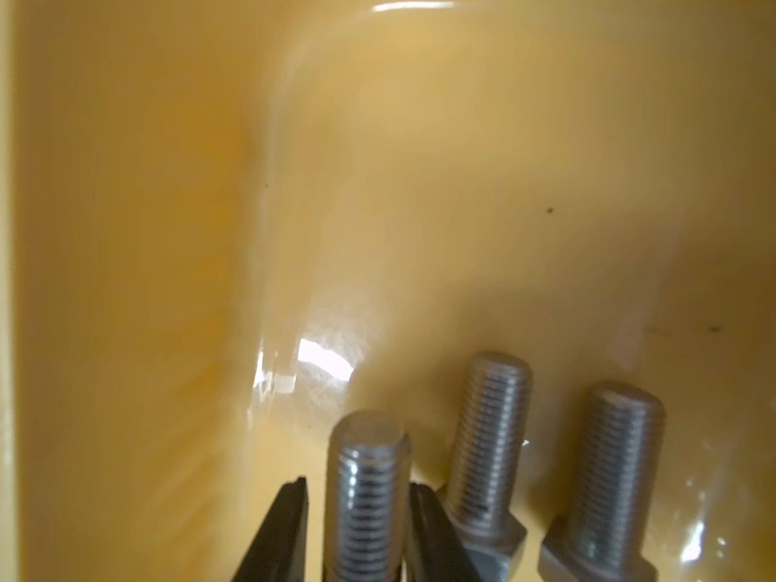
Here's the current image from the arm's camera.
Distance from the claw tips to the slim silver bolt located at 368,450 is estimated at 37 mm.
